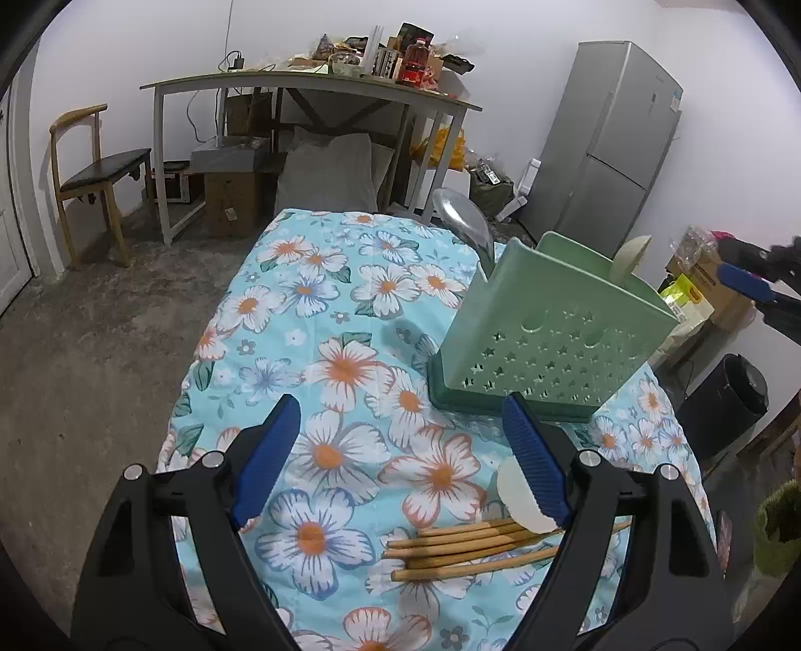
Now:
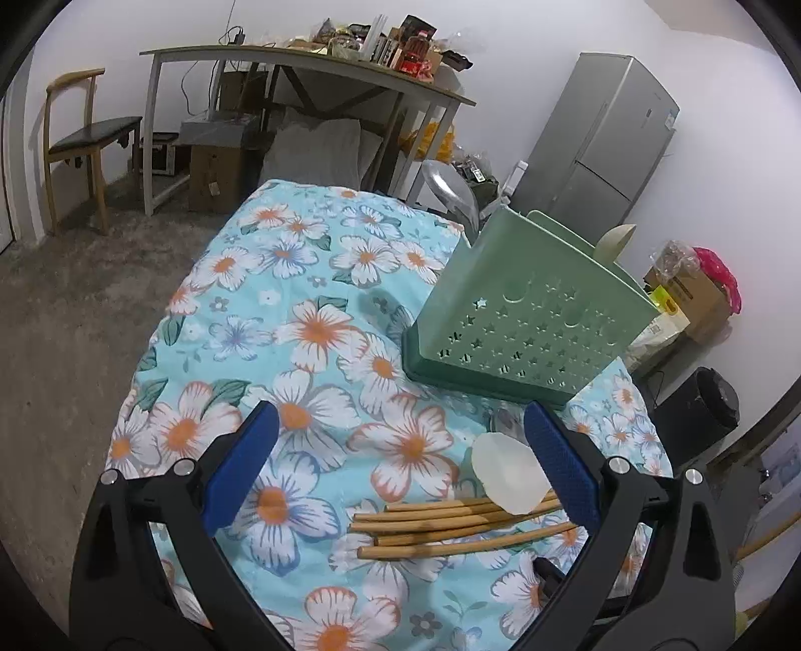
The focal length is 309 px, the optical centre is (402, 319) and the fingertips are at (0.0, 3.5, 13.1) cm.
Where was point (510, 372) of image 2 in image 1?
[534, 393]
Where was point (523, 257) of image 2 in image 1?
[539, 288]
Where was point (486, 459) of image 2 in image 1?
[511, 482]
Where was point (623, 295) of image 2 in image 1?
[641, 312]
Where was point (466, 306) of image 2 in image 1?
[486, 340]
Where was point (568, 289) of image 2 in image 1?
[586, 313]
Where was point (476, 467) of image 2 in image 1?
[500, 490]
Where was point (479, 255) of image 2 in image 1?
[495, 292]
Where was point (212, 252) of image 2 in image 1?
[234, 292]
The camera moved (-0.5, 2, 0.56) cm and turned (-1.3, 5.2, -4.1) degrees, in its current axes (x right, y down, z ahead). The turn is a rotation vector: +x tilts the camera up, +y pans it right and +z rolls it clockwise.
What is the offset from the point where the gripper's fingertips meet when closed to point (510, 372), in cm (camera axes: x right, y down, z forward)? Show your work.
Same point in image 1: (534, 393)
Lens distortion: too large to triangulate
Depth ≈ 23.7 cm
Right of the camera ≈ 8.8 cm
Down from the camera ≈ 4.3 cm
From the fingertips = (right, down, depth) - fingertips = (8.8, 4.3, 23.7) - (0.0, 3.5, 13.1) = (8.8, 0.8, 10.6) cm
Between the fingers? no
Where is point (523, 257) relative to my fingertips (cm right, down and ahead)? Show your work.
Same point in image 1: (539, 288)
Lens distortion: too large to triangulate
Depth ≈ 16.9 cm
Right of the camera ≈ 7.1 cm
Down from the camera ≈ -3.7 cm
From the fingertips = (right, down, depth) - fingertips = (7.1, -3.7, 16.9) - (0.0, 3.5, 13.1) = (7.1, -7.2, 3.8) cm
Between the fingers? no
